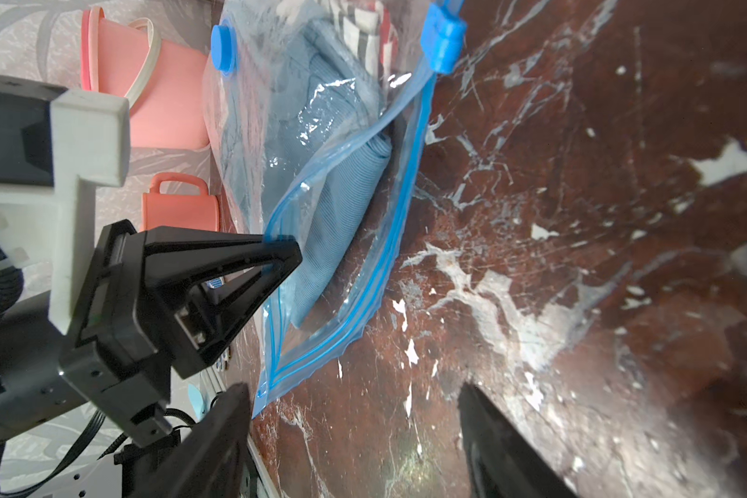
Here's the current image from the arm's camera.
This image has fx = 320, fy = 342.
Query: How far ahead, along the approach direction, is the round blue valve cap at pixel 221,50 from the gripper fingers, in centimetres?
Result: Around 24 cm
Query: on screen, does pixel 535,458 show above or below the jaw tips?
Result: Below
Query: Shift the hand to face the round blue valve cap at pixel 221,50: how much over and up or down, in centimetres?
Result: Left 11 cm; up 8 cm
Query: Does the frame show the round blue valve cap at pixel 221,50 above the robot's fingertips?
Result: Yes
